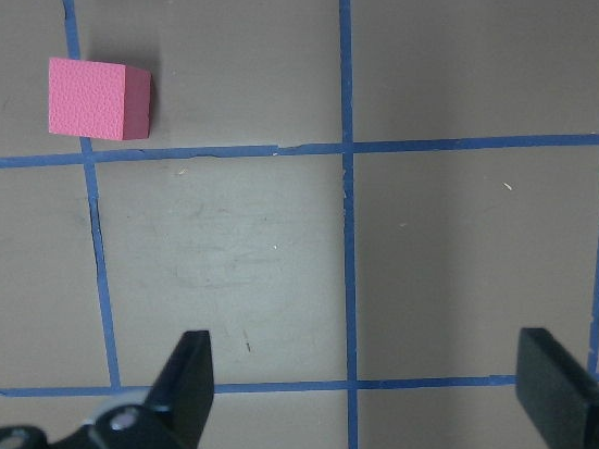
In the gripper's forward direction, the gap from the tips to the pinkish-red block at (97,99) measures 25.6 cm.
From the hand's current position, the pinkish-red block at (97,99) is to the left.
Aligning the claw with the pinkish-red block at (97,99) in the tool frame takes 19.8 cm left and 7.7 cm up.
